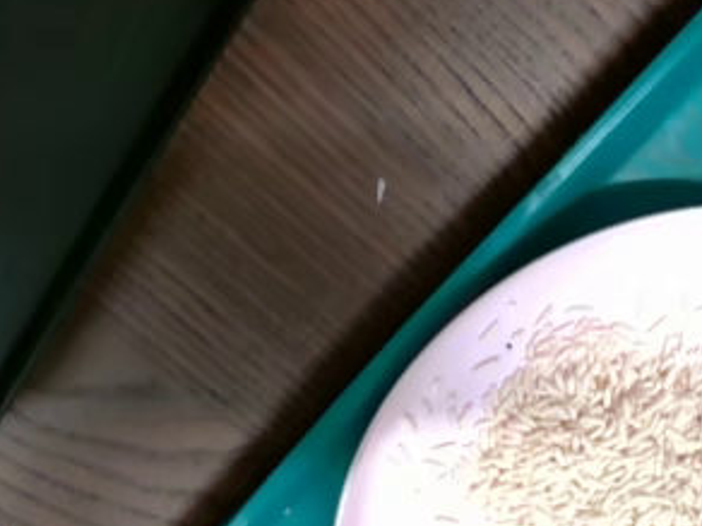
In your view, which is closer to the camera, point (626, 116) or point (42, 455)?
point (626, 116)

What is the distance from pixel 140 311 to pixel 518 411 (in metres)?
0.099

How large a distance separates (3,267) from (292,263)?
0.070 meters

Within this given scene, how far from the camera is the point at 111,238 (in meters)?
0.193

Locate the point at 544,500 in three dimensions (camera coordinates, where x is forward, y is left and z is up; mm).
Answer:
(206, -52, -64)

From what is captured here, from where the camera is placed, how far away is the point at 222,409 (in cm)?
20.6

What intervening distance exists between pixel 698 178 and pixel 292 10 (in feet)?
0.348

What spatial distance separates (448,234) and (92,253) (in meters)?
0.086

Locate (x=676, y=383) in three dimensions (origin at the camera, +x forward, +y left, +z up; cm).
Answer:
(19.8, -8.4, -3.1)

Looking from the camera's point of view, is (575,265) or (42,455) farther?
(42,455)

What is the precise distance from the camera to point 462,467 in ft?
0.669

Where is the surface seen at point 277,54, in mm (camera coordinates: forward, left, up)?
(183, 17, 48)

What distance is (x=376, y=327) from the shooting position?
0.201 metres

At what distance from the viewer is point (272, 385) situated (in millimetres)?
204

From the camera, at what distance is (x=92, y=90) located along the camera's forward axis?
18.4 cm

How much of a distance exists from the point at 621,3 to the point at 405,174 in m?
0.064

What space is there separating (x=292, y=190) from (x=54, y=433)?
3.55 inches

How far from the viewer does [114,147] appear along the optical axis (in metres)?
0.187

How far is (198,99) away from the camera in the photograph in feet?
0.609

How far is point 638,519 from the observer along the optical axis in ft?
0.679
